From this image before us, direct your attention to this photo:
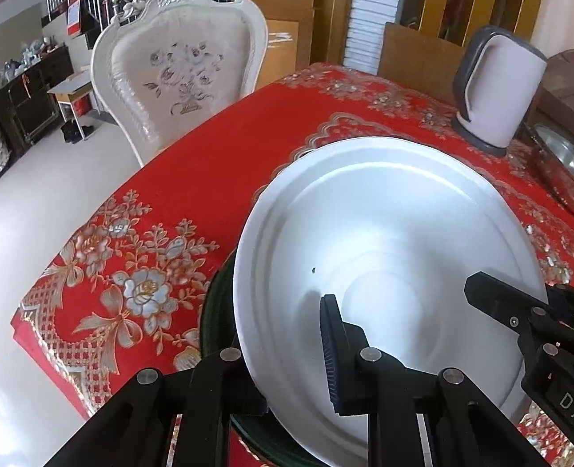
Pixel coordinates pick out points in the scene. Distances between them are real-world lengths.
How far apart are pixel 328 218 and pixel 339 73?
598 millimetres

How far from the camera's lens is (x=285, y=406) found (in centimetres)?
6.8

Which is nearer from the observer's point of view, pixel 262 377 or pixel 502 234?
pixel 262 377

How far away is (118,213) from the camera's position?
0.907 feet

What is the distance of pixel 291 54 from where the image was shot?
93.4cm

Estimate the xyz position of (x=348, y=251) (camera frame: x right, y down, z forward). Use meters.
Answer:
(0.033, 0.009, 0.144)

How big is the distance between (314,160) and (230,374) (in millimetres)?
91

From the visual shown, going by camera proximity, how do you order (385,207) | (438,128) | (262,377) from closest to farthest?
(262,377)
(385,207)
(438,128)

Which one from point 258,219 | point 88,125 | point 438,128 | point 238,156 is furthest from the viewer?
point 88,125

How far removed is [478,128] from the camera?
0.398m

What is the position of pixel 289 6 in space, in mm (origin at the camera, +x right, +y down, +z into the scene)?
(0, -864, 781)

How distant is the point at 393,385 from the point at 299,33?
1133 mm

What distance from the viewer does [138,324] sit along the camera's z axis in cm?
20.2

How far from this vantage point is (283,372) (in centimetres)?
7.7

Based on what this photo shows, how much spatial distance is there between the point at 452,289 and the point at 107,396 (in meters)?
0.264

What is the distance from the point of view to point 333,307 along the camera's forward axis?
0.106 meters

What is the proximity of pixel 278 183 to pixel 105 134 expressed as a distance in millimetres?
2342

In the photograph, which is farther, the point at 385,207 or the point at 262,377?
the point at 385,207

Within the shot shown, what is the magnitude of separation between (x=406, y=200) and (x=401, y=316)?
0.211ft

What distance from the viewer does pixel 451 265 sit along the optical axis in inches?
5.46

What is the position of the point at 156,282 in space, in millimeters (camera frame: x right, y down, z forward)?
(-119, 44, 228)

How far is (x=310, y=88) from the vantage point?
50.0 cm

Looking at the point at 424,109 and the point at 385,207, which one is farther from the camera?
the point at 424,109
